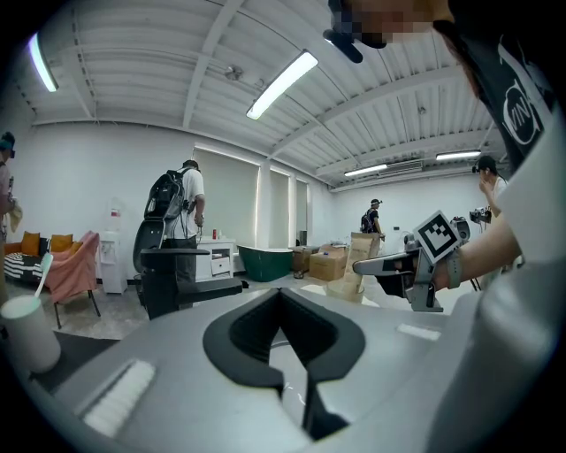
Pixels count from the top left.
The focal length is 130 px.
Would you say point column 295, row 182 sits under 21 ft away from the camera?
yep
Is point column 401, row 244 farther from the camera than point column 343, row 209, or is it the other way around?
point column 343, row 209
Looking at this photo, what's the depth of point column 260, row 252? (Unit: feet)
7.3
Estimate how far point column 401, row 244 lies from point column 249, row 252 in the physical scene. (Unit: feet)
13.1
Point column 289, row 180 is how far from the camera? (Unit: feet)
12.1
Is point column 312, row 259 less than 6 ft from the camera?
nope
